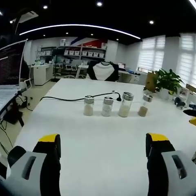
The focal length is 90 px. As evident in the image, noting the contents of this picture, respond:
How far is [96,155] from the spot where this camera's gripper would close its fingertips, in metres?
0.16

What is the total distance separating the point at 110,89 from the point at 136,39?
4.59 meters

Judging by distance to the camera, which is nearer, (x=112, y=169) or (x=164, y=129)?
(x=112, y=169)

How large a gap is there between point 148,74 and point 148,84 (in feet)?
0.64

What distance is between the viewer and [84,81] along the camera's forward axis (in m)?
1.00

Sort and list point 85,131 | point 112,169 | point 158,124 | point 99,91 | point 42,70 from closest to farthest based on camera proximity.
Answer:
1. point 112,169
2. point 85,131
3. point 158,124
4. point 99,91
5. point 42,70

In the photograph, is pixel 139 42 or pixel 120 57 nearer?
pixel 139 42

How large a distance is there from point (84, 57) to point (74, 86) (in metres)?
4.39

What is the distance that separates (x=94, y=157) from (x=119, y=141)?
11.5 centimetres

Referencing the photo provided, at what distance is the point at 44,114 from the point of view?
1.183ft

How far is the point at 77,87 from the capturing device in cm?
76.1

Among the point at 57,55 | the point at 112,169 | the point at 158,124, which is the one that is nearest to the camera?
the point at 112,169

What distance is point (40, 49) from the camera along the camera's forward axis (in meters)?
3.91

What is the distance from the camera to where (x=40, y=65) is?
254.0 cm

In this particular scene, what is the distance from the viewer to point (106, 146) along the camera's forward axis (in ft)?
0.85

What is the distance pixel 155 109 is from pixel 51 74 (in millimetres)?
4120

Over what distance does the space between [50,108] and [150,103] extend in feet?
2.48

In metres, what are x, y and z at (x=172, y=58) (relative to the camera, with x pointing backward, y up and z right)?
(-1.721, 1.280, 2.355)

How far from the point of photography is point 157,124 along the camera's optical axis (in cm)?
37.9

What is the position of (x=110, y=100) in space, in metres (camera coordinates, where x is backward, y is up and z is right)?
(-0.392, -0.012, 0.059)

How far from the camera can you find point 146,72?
3.24 meters

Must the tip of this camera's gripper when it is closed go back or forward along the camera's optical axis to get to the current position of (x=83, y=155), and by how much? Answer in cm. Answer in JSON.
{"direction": "forward", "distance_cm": 9.2}

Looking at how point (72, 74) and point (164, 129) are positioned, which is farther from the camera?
point (72, 74)

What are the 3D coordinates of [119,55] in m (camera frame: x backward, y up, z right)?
(-4.838, 2.703, 1.345)

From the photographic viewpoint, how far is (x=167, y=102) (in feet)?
2.38

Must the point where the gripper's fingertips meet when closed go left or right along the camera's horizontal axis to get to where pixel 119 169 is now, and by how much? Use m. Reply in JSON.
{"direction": "right", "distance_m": 0.049}

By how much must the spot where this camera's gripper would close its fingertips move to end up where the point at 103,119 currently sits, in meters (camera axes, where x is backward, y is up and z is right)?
(-0.272, -0.053, 0.017)
